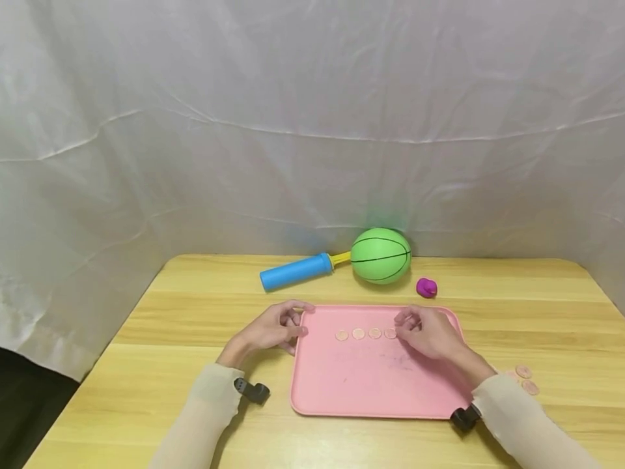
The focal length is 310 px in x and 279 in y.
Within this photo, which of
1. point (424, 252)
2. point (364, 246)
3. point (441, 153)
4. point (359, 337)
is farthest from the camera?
point (424, 252)

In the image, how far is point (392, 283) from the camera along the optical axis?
69.5 centimetres

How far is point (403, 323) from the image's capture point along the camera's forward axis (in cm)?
58.6

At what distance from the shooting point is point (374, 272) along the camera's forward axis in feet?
2.153

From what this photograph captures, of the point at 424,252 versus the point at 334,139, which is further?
the point at 424,252

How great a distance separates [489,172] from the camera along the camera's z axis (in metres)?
0.522

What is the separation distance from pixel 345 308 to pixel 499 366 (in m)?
0.306

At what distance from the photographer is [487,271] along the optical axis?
0.712m

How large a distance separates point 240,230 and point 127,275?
0.252m

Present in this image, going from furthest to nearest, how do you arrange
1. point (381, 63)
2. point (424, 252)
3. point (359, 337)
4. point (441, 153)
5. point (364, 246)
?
point (424, 252) → point (364, 246) → point (359, 337) → point (441, 153) → point (381, 63)

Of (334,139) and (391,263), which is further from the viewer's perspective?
(391,263)

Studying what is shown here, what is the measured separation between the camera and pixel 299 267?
71.4cm

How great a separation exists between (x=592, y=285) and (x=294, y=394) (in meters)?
0.684

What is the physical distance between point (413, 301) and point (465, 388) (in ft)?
0.666

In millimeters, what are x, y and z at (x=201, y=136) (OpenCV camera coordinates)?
(-194, -189, 562)

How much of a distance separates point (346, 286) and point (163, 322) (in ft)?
1.296

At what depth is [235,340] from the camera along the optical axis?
51.6 cm

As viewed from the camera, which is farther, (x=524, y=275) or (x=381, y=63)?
(x=524, y=275)

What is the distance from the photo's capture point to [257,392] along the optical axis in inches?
20.43

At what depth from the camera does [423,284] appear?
2.166 feet

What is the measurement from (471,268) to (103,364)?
0.801 meters

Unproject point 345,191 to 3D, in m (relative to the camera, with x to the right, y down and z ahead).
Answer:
(0.067, -0.095, 0.620)

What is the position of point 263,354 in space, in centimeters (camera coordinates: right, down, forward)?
(-9.0, 24.4, 58.2)
